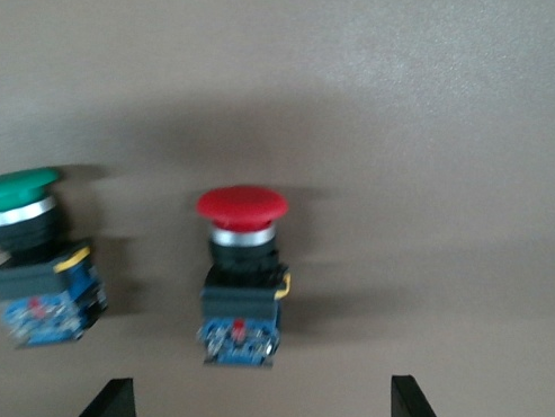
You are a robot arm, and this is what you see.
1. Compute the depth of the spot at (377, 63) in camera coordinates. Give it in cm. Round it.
About 19 centimeters from the camera.
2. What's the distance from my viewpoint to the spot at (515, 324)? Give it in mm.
Its depth is about 214 millimeters.
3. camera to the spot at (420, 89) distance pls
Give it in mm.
Close to 191 millimeters.
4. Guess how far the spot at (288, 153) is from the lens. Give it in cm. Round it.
20 centimeters from the camera.
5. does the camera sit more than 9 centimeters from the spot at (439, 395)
yes
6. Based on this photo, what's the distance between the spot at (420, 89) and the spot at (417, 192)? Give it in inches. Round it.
Roughly 2 inches in a straight line.
